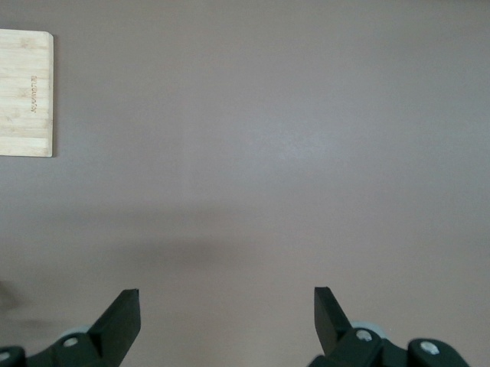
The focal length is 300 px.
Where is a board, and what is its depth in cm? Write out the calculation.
Pixel: (26, 50)
Edge pixels: (26, 30), (26, 155)
Apparent size = 155 - 30 = 125 px
Physical size ~ 23.7 cm
Depth = focal length * physical size / apparent size = 300 * 23.7 / 125 = 56.9 cm
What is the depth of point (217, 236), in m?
0.599
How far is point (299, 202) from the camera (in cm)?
59.8
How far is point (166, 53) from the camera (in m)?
0.579
